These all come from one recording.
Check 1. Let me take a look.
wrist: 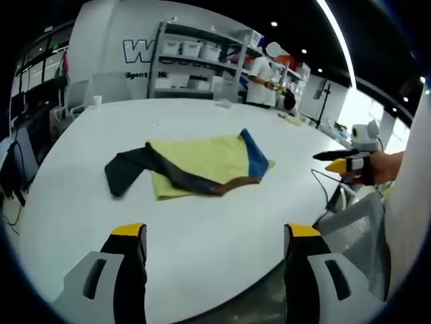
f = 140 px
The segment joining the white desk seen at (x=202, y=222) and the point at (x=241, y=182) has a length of 149 mm.
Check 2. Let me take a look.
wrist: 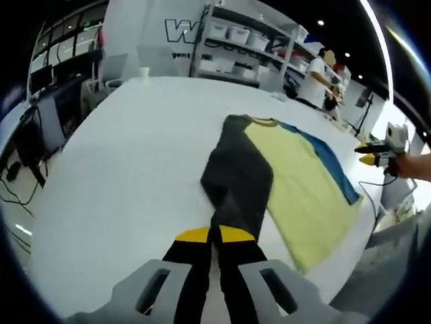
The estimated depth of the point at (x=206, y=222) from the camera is 168 mm.
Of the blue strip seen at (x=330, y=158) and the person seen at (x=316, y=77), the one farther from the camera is the person.
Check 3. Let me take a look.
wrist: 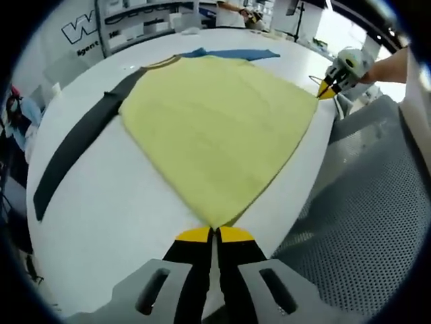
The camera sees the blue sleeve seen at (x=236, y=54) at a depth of 388 mm.
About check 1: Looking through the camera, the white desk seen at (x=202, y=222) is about 231 mm away.
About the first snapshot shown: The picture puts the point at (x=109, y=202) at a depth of 206 mm.
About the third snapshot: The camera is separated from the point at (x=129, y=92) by 233 mm.
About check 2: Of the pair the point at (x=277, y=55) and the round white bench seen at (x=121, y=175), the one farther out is the point at (x=277, y=55).
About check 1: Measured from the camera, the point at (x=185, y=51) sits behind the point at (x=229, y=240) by 1423 mm.
